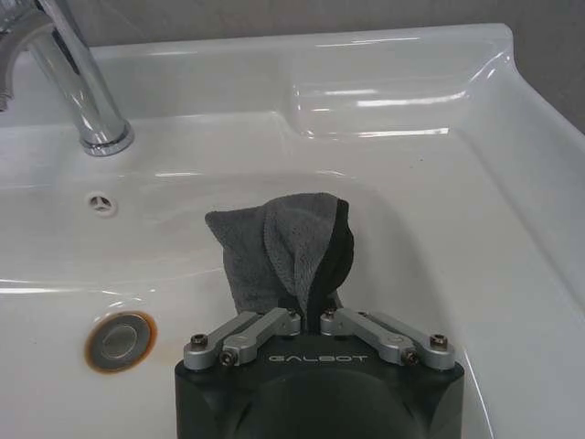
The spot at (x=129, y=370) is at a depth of 32.7 cm.
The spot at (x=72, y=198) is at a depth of 32.3 cm.
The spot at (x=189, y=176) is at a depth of 32.2 cm.
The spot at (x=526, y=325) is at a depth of 21.1 cm.
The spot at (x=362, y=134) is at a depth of 33.8 cm.
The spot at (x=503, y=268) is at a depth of 23.6 cm.
